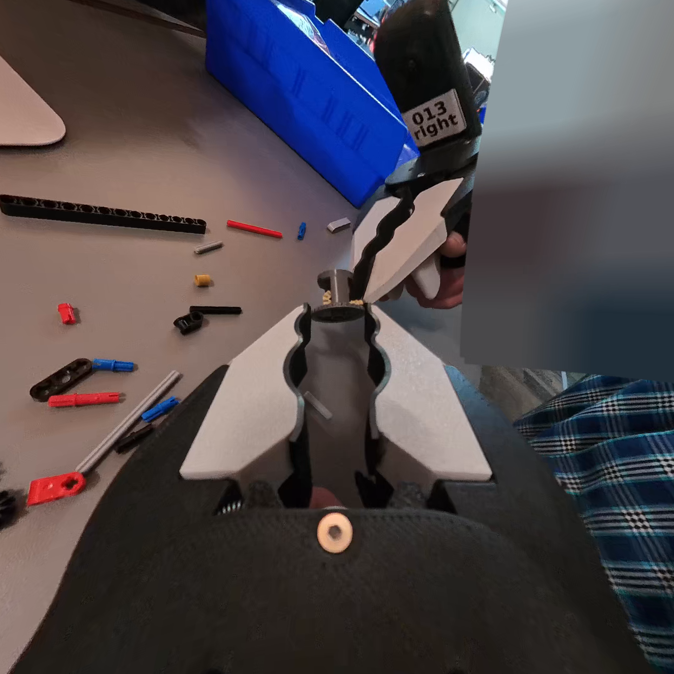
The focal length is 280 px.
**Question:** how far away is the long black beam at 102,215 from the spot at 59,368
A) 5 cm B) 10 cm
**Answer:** B) 10 cm

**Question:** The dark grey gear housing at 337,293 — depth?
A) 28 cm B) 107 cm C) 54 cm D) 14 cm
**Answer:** D) 14 cm

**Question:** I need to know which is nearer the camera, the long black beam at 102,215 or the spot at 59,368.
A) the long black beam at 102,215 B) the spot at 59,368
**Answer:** B) the spot at 59,368

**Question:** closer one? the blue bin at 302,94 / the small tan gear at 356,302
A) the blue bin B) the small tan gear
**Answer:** B) the small tan gear

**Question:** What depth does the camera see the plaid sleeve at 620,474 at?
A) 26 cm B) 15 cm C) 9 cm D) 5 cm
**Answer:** B) 15 cm

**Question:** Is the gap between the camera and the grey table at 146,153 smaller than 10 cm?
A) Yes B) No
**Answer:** B) No

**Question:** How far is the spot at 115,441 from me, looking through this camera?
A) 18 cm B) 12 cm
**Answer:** B) 12 cm

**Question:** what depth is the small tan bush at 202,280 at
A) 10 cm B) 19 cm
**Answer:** B) 19 cm

